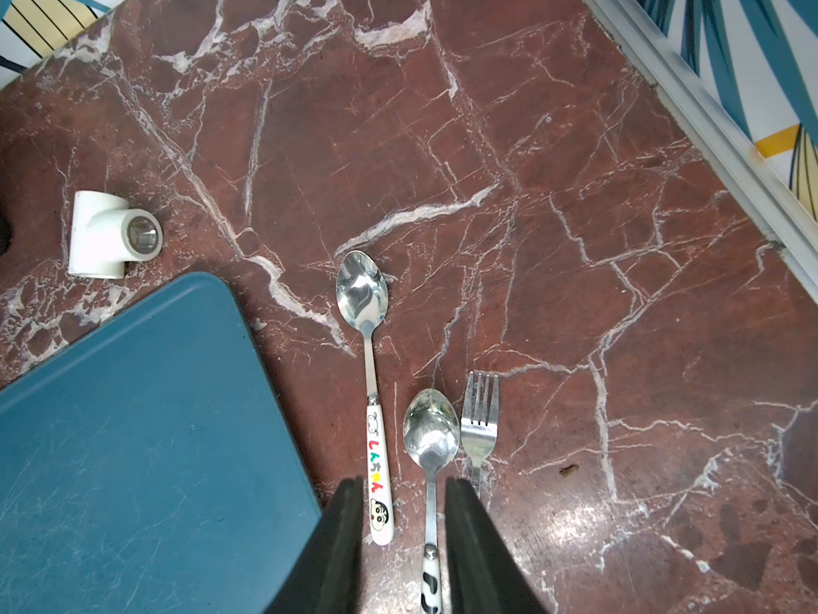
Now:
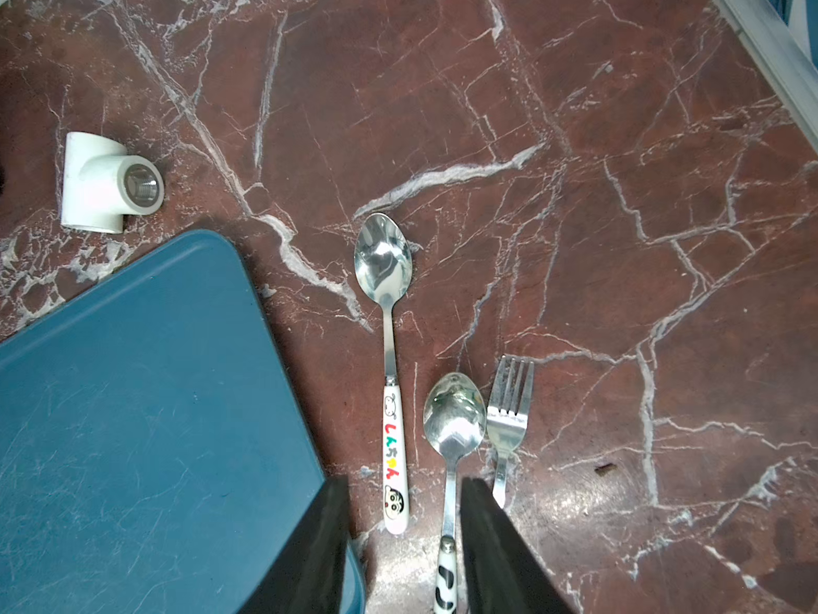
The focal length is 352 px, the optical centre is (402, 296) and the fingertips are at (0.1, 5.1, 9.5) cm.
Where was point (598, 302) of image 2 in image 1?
[552, 319]
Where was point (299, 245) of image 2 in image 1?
[287, 281]
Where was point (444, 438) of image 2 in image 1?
[423, 451]
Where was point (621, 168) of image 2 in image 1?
[564, 203]
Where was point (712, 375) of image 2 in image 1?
[655, 378]
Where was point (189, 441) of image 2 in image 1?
[186, 470]
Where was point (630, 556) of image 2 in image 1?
[597, 550]
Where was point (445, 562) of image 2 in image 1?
[429, 569]
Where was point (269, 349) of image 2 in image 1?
[261, 378]
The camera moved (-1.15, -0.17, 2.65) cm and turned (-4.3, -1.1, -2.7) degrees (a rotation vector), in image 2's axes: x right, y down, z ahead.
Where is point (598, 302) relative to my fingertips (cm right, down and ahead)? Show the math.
Match in image 1: (552, 319)
Lens distortion: small
Without the rotation = (552, 319) rotated by (4.3, 1.1, 2.7) degrees = (559, 300)
Parallax in x = 559 - 598 = -39 px
Pixels from centre = 559 - 402 = 157 px
Depth = (focal length * move right - pixels from centre * move ahead) / parallax = (352 * (-1.15) - 157 * 2.65) / (-39) = (-404.8 - 416.05) / (-39) = -820.85 / (-39) = 21.0 cm
Right of the camera = (x - centre x) * depth / focal length = (598 - 402) * 21.0 / 352 = 11.7 cm
Down from the camera = (y - centre y) * depth / focal length = (302 - 296) * 21.0 / 352 = 0.4 cm
From the fingertips = (right, down, depth) - fingertips = (11.7, 0.4, 21.0) - (0.1, 5.1, 9.5) = (11.6, -4.7, 11.5) cm
Would the fingertips close on that exact spot? no
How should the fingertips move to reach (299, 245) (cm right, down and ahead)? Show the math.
Match in image 1: (287, 281)
Lens distortion: small
Without the rotation = (287, 281) rotated by (4.3, 1.1, 2.7) degrees = (295, 249)
Parallax in x = 295 - 299 = -4 px, too small to triangulate
Depth: about 24.8 cm
Right of the camera: about -7.2 cm
Down from the camera: about -3.4 cm
From the fingertips = (right, down, depth) - fingertips = (-7.2, -3.4, 24.8) - (0.1, 5.1, 9.5) = (-7.3, -8.5, 15.3) cm
Would the fingertips close on that exact spot? no
